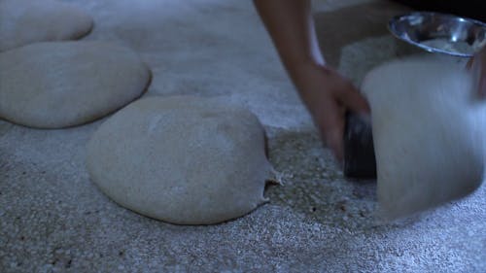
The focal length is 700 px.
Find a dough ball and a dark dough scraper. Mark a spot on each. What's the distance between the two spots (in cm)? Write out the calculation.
Dough ball: pixel (182, 160), depth ≈ 112.0 cm
Dark dough scraper: pixel (359, 148), depth ≈ 104.1 cm
Gap in the image plane ≈ 27.2 cm
Depth gap = 112.0 − 104.1 = 7.9 cm
Straight-line distance = √(gap in the image plane² + depth gap²) = √(27.2² + 7.9²) = 28.3 cm
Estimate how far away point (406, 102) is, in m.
0.94
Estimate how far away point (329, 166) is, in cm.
123.9
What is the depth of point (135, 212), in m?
1.13
